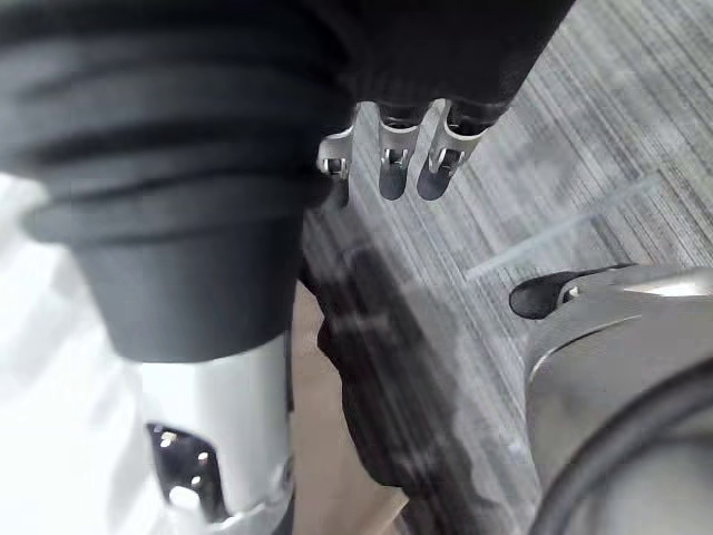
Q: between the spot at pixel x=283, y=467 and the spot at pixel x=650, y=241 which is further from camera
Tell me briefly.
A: The spot at pixel x=650, y=241 is further away.
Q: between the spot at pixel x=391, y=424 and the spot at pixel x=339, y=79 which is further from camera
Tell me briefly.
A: The spot at pixel x=391, y=424 is further away.
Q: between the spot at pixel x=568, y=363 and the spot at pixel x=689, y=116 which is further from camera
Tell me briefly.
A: The spot at pixel x=689, y=116 is further away.
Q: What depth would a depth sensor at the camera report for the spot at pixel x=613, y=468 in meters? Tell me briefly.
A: The spot at pixel x=613, y=468 sits about 0.114 m away.
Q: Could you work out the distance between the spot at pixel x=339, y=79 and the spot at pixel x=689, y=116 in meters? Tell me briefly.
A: That's roughly 0.635 m.
